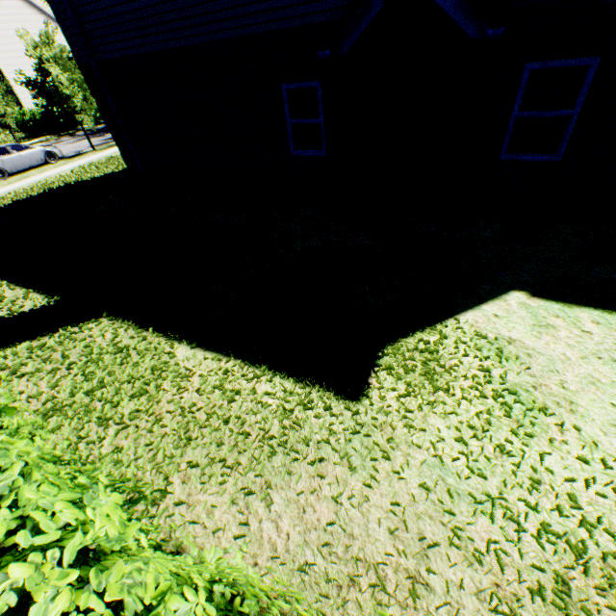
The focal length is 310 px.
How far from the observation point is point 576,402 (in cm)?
351

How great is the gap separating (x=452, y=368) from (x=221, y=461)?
9.99ft

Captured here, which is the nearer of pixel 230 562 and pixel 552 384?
pixel 230 562

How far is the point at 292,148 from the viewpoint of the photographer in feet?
27.3

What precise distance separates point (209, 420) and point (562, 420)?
404 centimetres

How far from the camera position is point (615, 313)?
14.4 feet

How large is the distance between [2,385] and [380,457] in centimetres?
565

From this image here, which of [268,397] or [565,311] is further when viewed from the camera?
[565,311]

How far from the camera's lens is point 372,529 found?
284cm

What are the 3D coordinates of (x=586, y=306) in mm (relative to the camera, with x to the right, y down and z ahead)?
(4096, -21, 4527)

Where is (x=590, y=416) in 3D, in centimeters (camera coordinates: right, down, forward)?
(310, 119, 338)

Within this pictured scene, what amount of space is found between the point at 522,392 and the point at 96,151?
2725 centimetres

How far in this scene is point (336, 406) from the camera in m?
3.81

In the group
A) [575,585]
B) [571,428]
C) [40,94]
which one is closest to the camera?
[575,585]

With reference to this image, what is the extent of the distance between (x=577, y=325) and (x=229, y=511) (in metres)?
5.04

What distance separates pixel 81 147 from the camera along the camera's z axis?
23.6 metres

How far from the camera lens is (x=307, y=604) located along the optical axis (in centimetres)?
251

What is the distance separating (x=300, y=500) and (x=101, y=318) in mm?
5016

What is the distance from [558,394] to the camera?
142 inches

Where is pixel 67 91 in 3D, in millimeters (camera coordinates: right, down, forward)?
(-14327, -12891, 18375)

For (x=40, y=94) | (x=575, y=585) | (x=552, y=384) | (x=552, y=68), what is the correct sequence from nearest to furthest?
1. (x=575, y=585)
2. (x=552, y=384)
3. (x=552, y=68)
4. (x=40, y=94)

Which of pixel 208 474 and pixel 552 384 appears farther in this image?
pixel 552 384

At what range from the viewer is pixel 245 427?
3750mm
